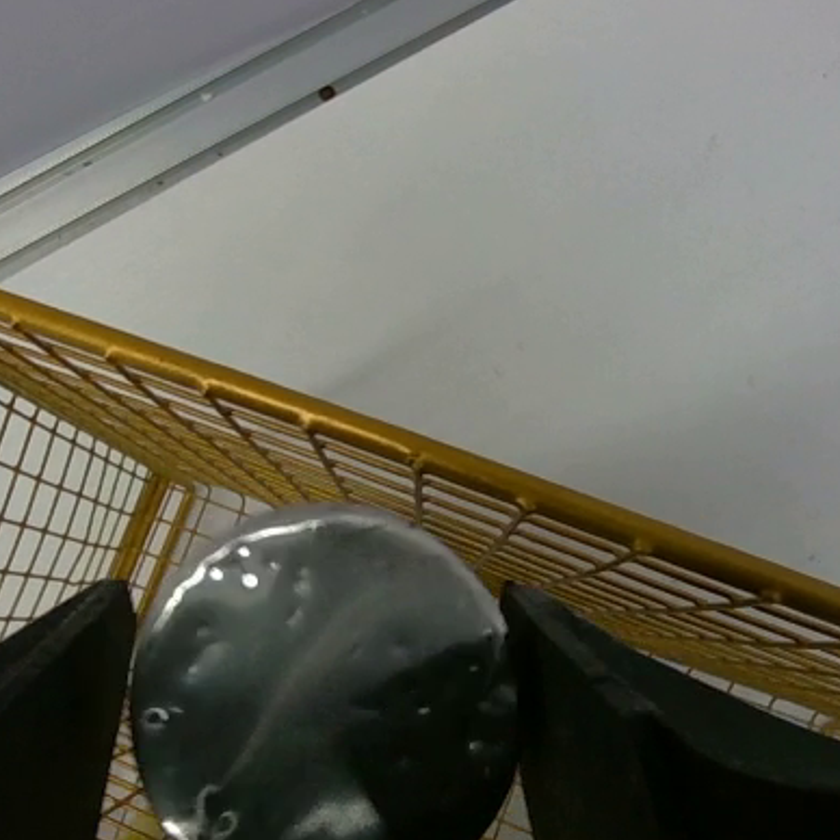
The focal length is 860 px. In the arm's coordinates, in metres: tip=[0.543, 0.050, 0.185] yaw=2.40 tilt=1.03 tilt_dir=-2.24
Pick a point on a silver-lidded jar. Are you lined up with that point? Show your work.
Silver-lidded jar: pixel (325, 685)
Where the gripper would land, going straight down: (310, 600)
Gap right in the picture ≈ 0.007 m
Gap up in the picture ≈ -0.012 m
Picture right, in the arm's axes = (cos(yaw), sin(yaw)) = (cos(2.40), sin(2.40)) = (-0.737, 0.675)
Picture up, in the arm's axes = (-sin(yaw), cos(yaw)) = (-0.675, -0.737)
Move = gap right * picture right + gap up * picture up = 0.007 * (-0.737, 0.675) + (-0.012) * (-0.675, -0.737) = (0.003, 0.014) m
Target = tip + move = (0.543, 0.050) + (0.003, 0.014) = (0.546, 0.064) m
Length of the move = sqrt(0.003^2 + 0.014^2) = 0.014 m
Lined up (within 0.02 m)? 0.014 < 0.02, so yes
